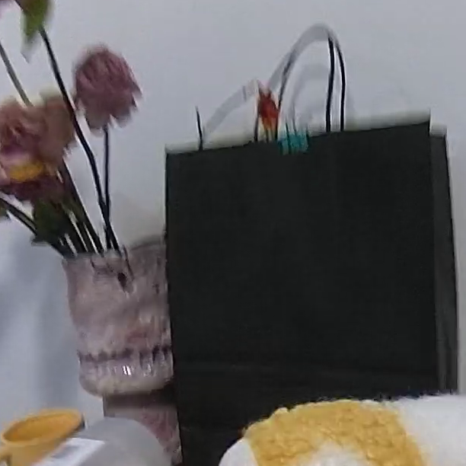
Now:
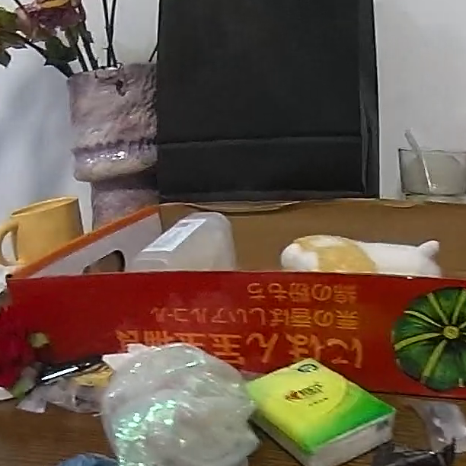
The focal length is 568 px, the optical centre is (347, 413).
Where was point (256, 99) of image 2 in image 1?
[295, 314]
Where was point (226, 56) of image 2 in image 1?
[254, 250]
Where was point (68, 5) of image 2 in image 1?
[45, 175]
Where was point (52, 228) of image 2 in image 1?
hidden
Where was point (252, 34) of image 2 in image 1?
[286, 219]
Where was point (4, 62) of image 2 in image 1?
out of view
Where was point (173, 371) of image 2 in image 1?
out of view
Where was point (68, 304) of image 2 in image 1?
out of view
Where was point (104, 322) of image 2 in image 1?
out of view
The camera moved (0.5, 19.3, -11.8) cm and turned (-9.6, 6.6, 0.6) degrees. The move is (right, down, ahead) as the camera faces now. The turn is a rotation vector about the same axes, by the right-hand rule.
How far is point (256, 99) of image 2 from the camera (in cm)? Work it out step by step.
Match in image 1: (295, 314)
Lens distortion: too large to triangulate
Estimated depth ≈ 55.8 cm
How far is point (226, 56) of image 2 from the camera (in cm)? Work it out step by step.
Match in image 1: (254, 250)
Lens distortion: too large to triangulate
Estimated depth ≈ 54.0 cm
